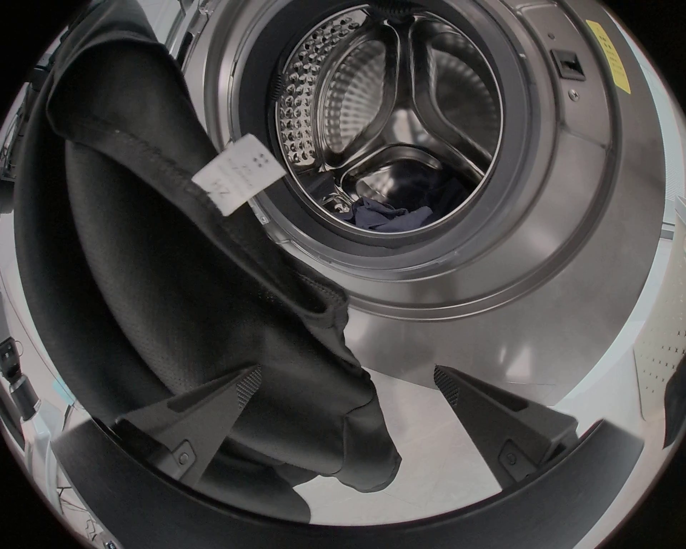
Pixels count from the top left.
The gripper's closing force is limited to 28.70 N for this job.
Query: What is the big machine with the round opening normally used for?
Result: It is normally used for washing clothes.
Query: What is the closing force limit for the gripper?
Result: The closing force limit is 28.70 N.
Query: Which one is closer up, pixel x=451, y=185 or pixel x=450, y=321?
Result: Pixel x=450, y=321
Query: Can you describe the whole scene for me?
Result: A silvery front-loading machine stands open, with some dark blue fabric at the bottom of its shiny metal drum. On the left, a large black piece of fabric with a white label hangs near the camera. Two black gripper fingers reach in from the bottom edge.
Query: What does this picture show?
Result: A wrist or gripper camera looks into the open drum of a front-loading washing machine, with a black garment hanging close to the lens on the left.
